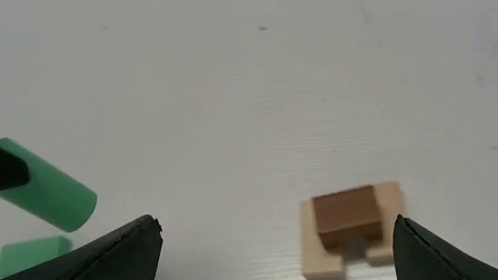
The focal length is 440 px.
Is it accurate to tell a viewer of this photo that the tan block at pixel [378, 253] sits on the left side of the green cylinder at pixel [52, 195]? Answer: no
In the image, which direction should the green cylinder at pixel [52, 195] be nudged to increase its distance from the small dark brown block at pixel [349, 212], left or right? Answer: left
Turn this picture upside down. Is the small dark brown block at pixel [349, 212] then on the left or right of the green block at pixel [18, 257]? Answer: left
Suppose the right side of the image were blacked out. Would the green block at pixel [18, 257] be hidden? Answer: no
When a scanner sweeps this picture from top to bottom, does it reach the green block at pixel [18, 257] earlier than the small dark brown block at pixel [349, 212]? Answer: no
